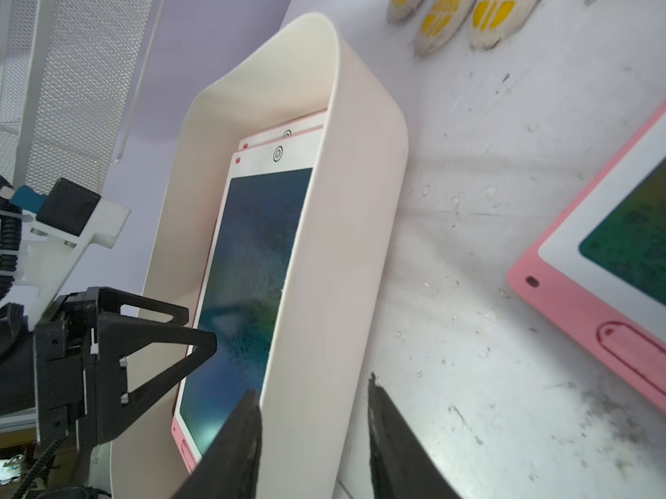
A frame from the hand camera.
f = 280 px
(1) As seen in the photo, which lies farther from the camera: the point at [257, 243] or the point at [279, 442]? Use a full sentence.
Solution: Of the two, the point at [257, 243] and the point at [279, 442], the farther is the point at [257, 243].
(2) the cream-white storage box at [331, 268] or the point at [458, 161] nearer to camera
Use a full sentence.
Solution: For the cream-white storage box at [331, 268] versus the point at [458, 161], closer to the camera is the cream-white storage box at [331, 268].
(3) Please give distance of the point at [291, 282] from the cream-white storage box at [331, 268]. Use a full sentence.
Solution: The point at [291, 282] and the cream-white storage box at [331, 268] are 0.9 in apart.
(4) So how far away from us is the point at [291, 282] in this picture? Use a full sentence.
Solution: From the look of it, the point at [291, 282] is 4.4 in from the camera.
